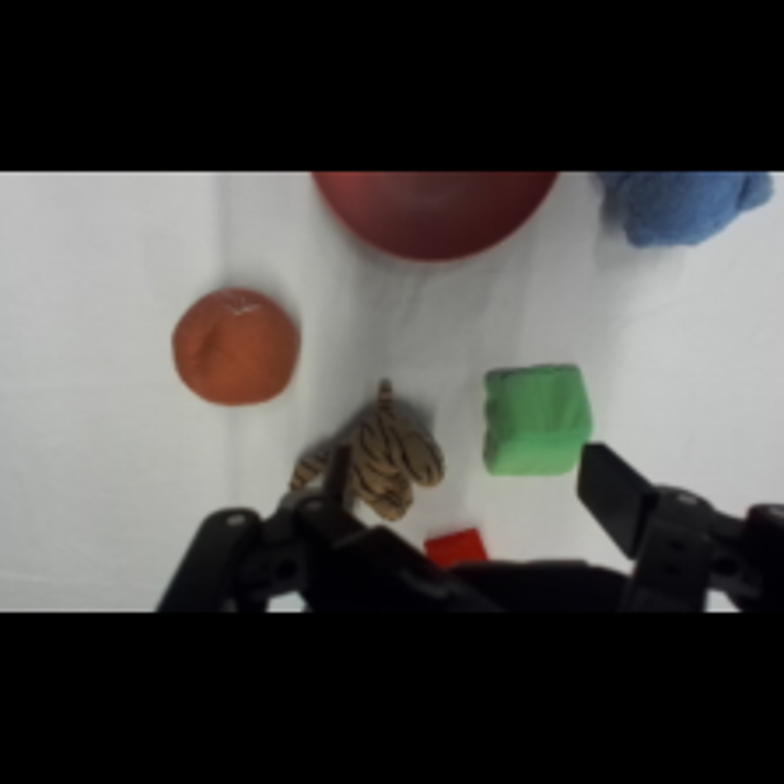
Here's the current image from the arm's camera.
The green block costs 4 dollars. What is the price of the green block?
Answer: 4 dollars
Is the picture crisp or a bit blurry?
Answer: A bit blurry
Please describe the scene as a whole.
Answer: Several colourful objects are spread out on a white cloth, including a round orange item, a green block, a striped soft toy, a small red item, a dark red rounded object and a fuzzy blue item. The black fingers of a gripper reach in from the bottom. Black bands fill the top and bottom of the image.
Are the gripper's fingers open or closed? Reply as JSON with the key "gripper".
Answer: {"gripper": "open"}
Looking at the orange ball at pixel (236, 344), how wide is it?
Answer: 9.2 centimetres
